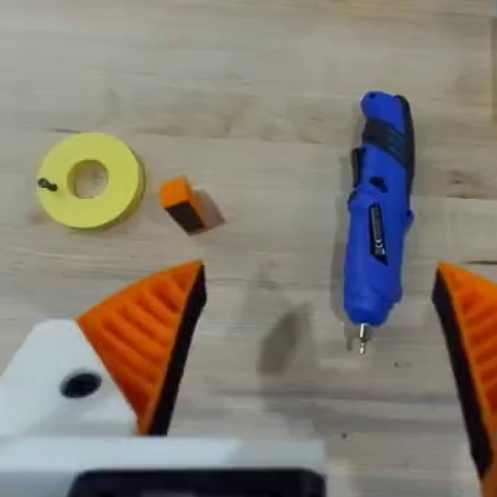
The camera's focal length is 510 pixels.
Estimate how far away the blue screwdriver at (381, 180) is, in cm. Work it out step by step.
True size ≈ 20.2 cm
Edges: (373, 328), (387, 94)
Size in pixels = √((387 − 373)² + (328 − 94)²) = 234 px
Distance = focal length × true size ÷ size in pixels = 510 × 20.2 ÷ 234 = 44.0 cm
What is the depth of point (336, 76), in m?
0.482
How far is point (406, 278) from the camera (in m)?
0.439
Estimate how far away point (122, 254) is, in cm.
44.4
